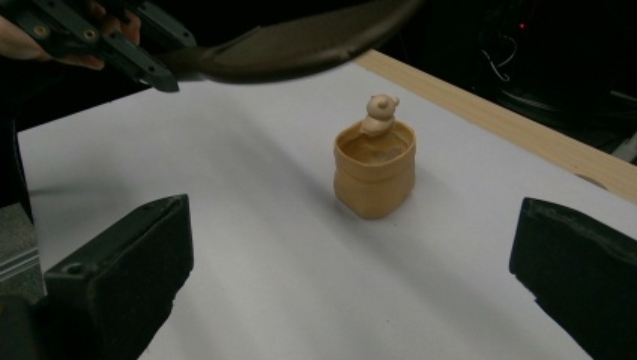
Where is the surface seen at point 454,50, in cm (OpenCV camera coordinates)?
(56.6, -53.9, 134.9)

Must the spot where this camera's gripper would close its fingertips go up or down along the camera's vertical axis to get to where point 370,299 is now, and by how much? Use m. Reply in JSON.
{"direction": "down", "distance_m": 0.094}

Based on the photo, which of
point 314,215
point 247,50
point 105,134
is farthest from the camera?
point 105,134

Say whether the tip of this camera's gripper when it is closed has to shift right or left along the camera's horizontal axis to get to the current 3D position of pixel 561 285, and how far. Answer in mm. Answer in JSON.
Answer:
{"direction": "right", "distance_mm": 47}

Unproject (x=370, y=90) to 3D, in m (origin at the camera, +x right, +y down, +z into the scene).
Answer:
(0.082, -0.140, 0.512)

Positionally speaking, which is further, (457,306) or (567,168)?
(567,168)

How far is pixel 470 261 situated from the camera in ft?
0.963

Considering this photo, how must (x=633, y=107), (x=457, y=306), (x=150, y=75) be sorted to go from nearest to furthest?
(x=150, y=75) → (x=457, y=306) → (x=633, y=107)

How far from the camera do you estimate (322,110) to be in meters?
0.478

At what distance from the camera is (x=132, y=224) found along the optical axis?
0.071 metres

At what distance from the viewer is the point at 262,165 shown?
1.316ft

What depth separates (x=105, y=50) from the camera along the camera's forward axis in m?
0.185

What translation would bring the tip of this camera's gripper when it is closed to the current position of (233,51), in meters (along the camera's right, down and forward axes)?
(-0.050, -0.070, 0.047)

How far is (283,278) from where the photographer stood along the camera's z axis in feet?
0.962

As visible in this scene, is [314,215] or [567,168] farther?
[567,168]

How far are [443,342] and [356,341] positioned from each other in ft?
0.217

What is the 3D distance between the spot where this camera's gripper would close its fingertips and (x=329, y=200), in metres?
0.244

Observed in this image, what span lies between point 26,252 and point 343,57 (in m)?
1.496

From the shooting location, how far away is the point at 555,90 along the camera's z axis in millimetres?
1449

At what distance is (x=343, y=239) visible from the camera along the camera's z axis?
31.8 cm

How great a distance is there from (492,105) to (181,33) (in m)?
0.466

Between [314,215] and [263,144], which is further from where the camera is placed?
[263,144]

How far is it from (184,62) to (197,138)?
28.2 centimetres

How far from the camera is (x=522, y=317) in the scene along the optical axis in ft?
0.842

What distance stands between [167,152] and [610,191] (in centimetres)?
53.7

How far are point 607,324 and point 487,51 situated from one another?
1.636 m

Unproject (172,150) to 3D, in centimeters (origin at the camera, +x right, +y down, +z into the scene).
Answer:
(-19.4, -3.9, 43.2)
